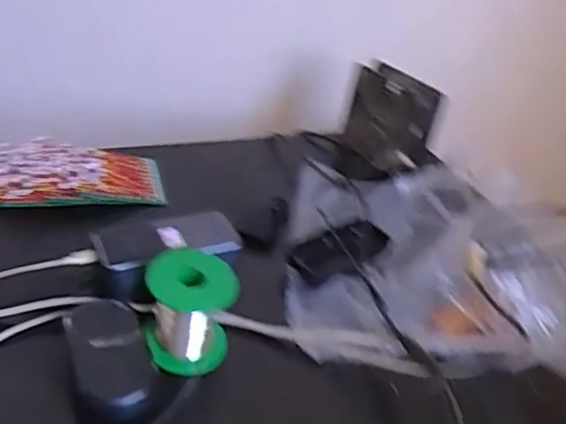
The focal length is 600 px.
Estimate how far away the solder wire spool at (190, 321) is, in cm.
49.1
